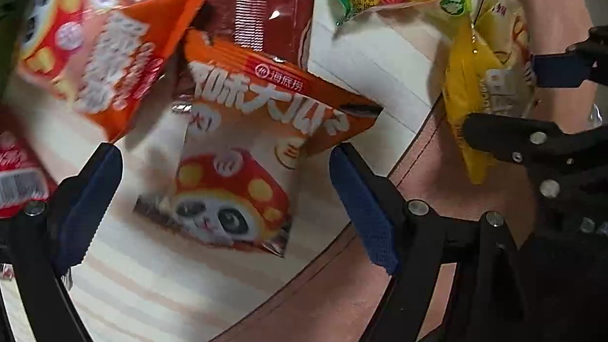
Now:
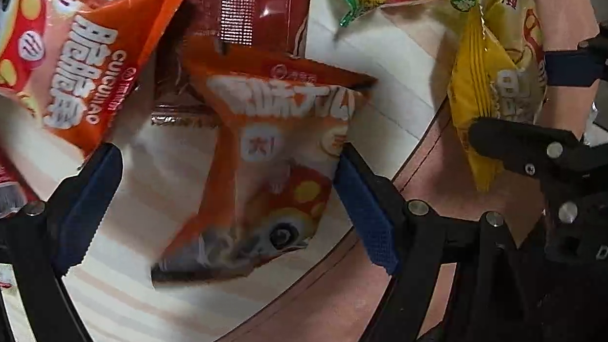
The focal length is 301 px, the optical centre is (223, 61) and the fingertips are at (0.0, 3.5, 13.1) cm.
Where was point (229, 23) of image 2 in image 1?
[243, 24]
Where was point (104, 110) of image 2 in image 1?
[130, 96]
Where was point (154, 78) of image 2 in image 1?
[176, 70]
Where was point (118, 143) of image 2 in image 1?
[135, 134]
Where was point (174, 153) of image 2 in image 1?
[189, 141]
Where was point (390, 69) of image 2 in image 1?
[388, 68]
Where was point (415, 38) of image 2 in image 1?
[410, 40]
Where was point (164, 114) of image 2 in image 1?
[184, 103]
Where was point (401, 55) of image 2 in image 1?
[398, 55]
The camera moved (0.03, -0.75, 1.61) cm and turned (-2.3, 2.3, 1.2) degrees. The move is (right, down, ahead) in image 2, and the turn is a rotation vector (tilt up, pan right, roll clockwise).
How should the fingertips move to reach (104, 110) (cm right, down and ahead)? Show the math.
Match in image 1: (130, 96)
Lens distortion: small
Corrected for the turn = (130, 96) rotated by (2.3, -2.3, -1.2) degrees = (118, 86)
Disparity in y = 86 − 110 = -24 px
Pixels from centre = 86 − 61 = 25 px
Depth = (focal length × move down − pixels from centre × move ahead) / disparity = (301 × (-0.75) − 25 × 1.61) / (-24) = (-225.75 − 40.25) / (-24) = -266 / (-24) = 11.1 cm
Right of the camera ≈ -4.7 cm
Down from the camera ≈ 1.9 cm
Offset = (right, down, depth) − fingertips = (-4.7, 1.9, 11.1) − (0.0, 3.5, 13.1) = (-4.7, -1.6, -2.0) cm
If I closed now, would that point be between the fingertips? no
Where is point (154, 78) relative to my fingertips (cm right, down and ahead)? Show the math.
Match in image 1: (176, 70)
Lens distortion: small
Corrected for the turn = (176, 70) rotated by (2.3, -2.3, -1.2) degrees = (164, 59)
Disparity in y = 59 − 78 = -19 px
Pixels from centre = 59 − 61 = -2 px
Depth = (focal length × move down − pixels from centre × move ahead) / disparity = (301 × (-0.75) − (-2) × 1.61) / (-19) = (-225.75 − (-3.22)) / (-19) = -222.53 / (-19) = 11.7 cm
Right of the camera = (x − centre x) × depth / focal length = (154 − 223) × 11.7 / 301 = -2.7 cm
Down from the camera = (y − centre y) × depth / focal length = (78 − 61) × 11.7 / 301 = 0.7 cm
Offset = (right, down, depth) − fingertips = (-2.7, 0.7, 11.7) − (0.0, 3.5, 13.1) = (-2.7, -2.8, -1.4) cm
If I closed now, would that point be between the fingertips? no
